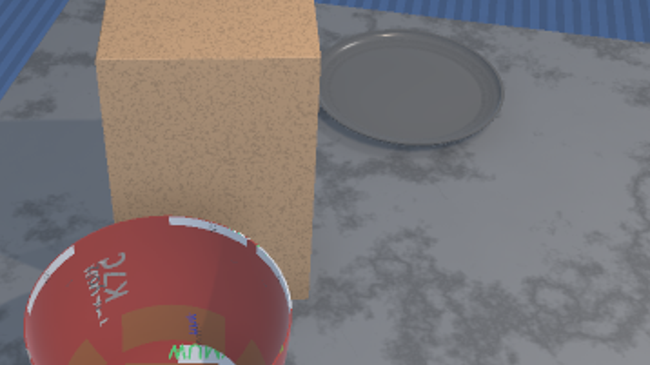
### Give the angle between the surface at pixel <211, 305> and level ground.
74°.

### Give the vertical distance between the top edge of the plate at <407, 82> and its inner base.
0.4 inches.

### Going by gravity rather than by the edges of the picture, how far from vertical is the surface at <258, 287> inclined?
9°.

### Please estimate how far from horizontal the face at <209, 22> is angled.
0°.

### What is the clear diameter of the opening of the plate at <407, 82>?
7.1 inches.

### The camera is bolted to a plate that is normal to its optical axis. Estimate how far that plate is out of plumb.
42°.

